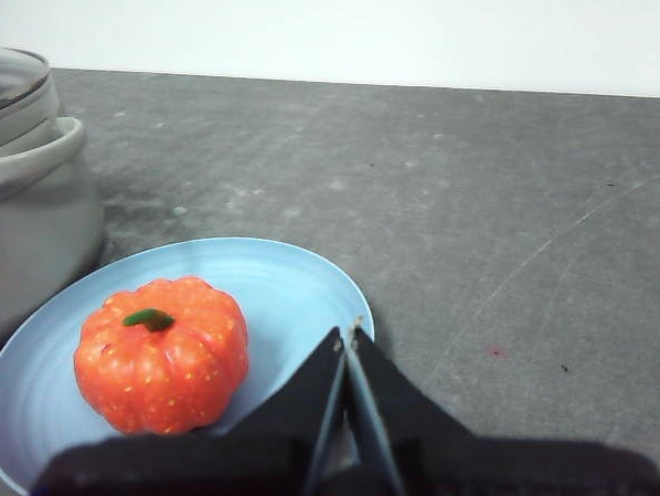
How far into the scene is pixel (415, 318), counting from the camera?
I'd estimate 0.315 meters.
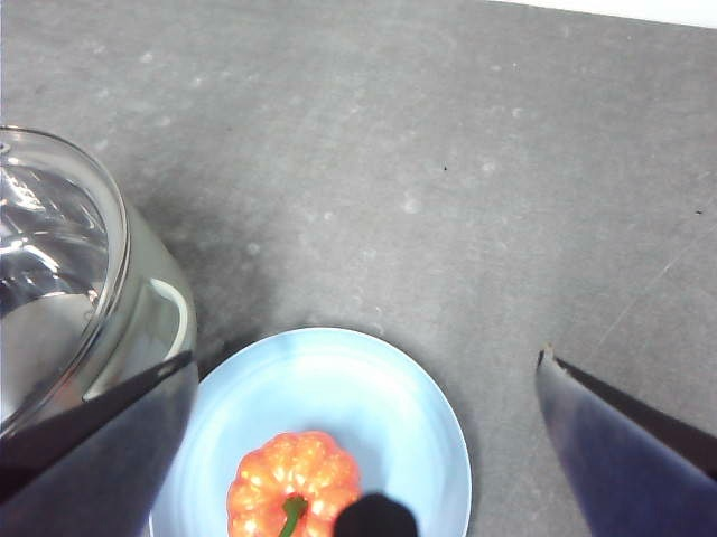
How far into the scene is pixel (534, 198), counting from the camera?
I'd estimate 0.455 meters.
